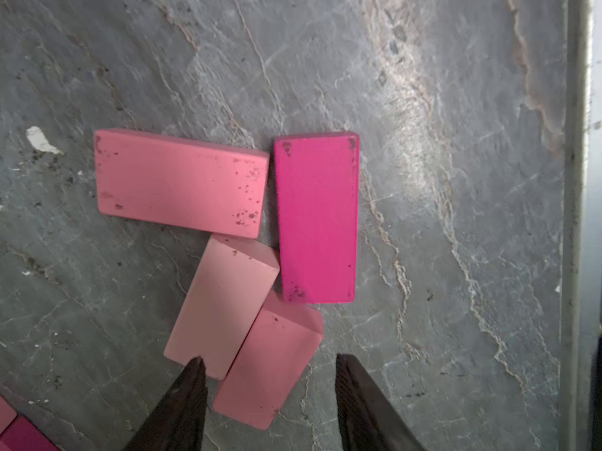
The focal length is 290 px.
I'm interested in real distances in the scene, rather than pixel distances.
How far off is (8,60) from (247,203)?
0.102 metres

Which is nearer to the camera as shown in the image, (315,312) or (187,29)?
(187,29)

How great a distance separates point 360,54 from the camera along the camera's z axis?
0.099 m

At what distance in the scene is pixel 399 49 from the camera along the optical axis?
9.9cm

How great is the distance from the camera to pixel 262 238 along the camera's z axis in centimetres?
12.1

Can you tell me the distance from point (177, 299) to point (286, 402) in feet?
0.258

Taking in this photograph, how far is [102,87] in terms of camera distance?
9.7 cm

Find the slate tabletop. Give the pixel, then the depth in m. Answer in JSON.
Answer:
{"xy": [439, 148], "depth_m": 0.111}

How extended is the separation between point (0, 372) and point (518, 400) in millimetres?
272

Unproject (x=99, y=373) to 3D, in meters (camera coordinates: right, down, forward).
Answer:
(-0.108, 0.074, 0.143)

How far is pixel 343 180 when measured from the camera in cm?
9.9

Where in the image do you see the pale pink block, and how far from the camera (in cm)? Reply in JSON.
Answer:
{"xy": [222, 307], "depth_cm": 11.7}

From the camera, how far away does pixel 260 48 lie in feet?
0.316

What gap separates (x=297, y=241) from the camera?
0.106 m

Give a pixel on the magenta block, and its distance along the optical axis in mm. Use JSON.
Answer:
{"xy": [315, 219], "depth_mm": 103}

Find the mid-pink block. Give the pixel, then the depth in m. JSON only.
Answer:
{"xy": [262, 381], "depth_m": 0.131}

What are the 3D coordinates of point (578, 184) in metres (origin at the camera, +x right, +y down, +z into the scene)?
(0.104, -0.015, 0.119)

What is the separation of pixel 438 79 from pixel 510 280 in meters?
0.086

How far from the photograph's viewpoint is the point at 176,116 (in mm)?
102

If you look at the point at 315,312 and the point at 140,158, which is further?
the point at 315,312
